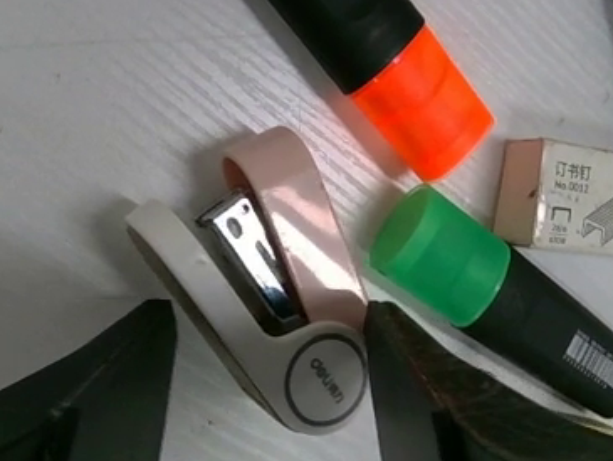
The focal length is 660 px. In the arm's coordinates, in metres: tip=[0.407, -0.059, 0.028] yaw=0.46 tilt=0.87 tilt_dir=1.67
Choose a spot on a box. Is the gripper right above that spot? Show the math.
Box: pixel (566, 197)
Where the gripper would land: (267, 313)
Error right in the image ≈ 0.088 m
Error up in the image ≈ 0.024 m
Image right, in the arm's axes = (cos(yaw), sin(yaw)) = (cos(0.46), sin(0.46)) = (0.896, 0.444)
Image up, in the arm's axes = (-sin(yaw), cos(yaw)) = (-0.444, 0.896)
Move = error right × image right + error up × image up = 0.088 × (0.896, 0.444) + 0.024 × (-0.444, 0.896) = (0.068, 0.061) m
Target = tip + move = (0.407, -0.059) + (0.068, 0.061) = (0.475, 0.002) m
Length of the move = √(0.068² + 0.061²) = 0.091 m
Lined up (within 0.02 m)? 0.091 ≥ 0.02, so no
